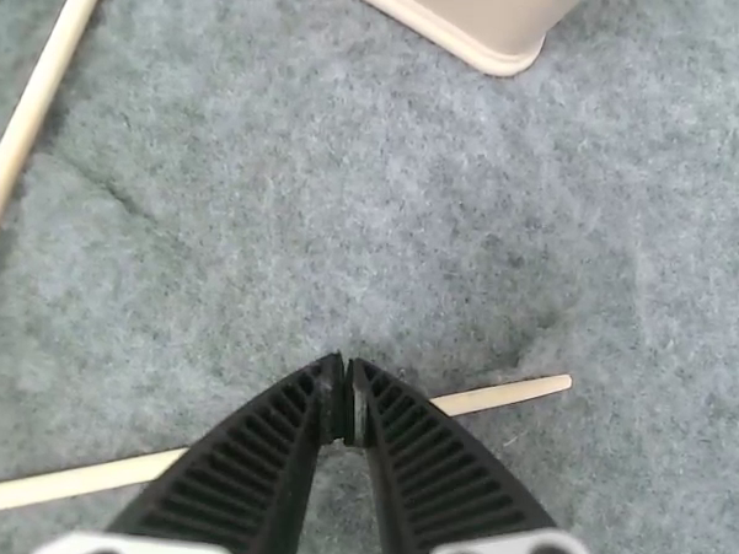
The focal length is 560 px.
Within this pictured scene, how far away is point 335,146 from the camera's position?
0.16m

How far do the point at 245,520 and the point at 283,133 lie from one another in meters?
0.11

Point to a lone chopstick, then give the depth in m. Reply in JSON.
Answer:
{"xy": [504, 396], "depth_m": 0.160}

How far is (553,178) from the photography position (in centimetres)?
18.0

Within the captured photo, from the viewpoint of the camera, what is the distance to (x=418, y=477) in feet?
0.31

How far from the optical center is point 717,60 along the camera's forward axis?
209 mm

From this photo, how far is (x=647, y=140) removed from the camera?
19.3 centimetres

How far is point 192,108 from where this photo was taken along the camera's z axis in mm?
151

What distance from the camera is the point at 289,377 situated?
0.393 feet

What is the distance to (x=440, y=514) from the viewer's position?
8.6 cm

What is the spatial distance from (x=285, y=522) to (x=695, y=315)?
0.16 m

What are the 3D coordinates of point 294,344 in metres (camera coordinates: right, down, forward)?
(-0.020, 0.018, 0.148)

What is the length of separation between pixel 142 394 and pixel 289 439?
0.161ft

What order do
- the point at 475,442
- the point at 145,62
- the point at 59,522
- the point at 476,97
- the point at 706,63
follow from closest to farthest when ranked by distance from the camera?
the point at 475,442, the point at 59,522, the point at 145,62, the point at 476,97, the point at 706,63

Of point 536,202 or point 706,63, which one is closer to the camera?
point 536,202

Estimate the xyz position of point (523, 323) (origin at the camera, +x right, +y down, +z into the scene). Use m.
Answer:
(0.046, 0.014, 0.169)

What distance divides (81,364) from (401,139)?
105 millimetres

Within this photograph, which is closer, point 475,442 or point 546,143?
point 475,442
